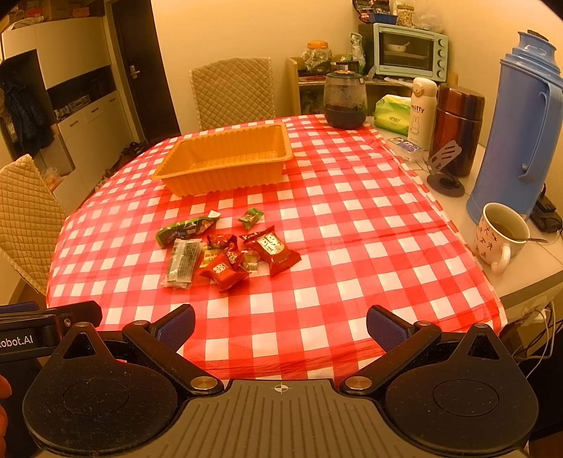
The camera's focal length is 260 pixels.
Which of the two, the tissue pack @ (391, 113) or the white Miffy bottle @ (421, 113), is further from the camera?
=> The tissue pack sits farther back.
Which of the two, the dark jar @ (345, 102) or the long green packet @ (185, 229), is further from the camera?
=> The dark jar sits farther back.
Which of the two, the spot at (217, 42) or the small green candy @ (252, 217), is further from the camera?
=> The spot at (217, 42) sits farther back.
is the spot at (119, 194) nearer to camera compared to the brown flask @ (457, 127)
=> no
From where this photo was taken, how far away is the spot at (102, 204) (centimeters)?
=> Estimated at 54.9 centimeters.
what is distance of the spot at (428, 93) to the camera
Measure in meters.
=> It's roughly 0.485 meters from the lens.
